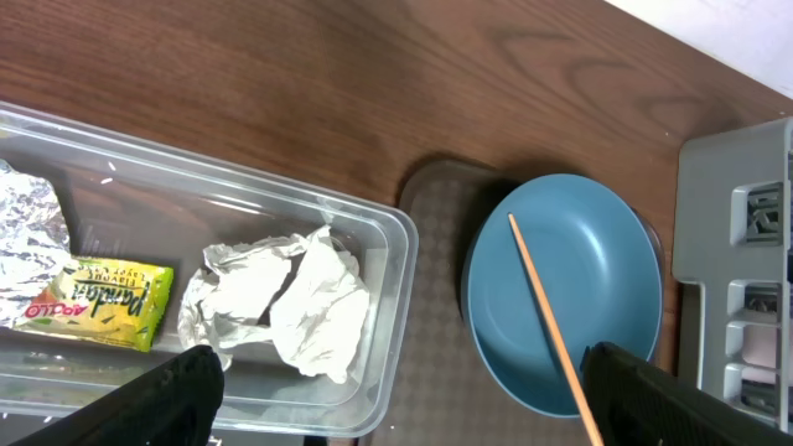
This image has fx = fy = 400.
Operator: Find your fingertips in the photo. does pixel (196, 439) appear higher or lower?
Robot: Lower.
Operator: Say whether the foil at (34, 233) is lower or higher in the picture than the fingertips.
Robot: Higher.
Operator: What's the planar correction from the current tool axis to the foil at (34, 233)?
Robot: Left: 22.8 centimeters, down: 4.3 centimeters.
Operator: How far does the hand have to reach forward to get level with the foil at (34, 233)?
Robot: Approx. 14.9 centimeters.
